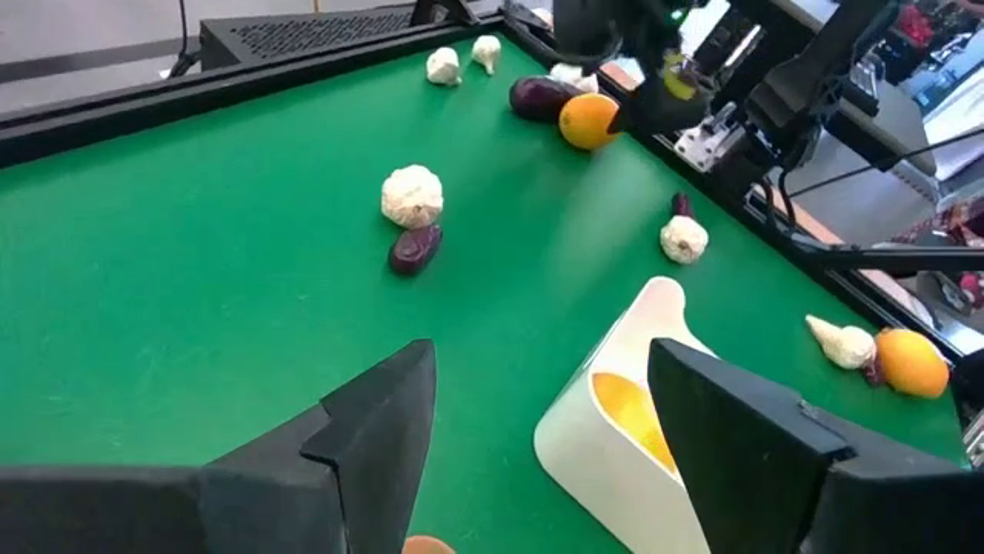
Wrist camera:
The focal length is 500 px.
Is the small dark purple vegetable at <415, 246> within a radius of 20 inches around the gripper fingertips?
Answer:
yes
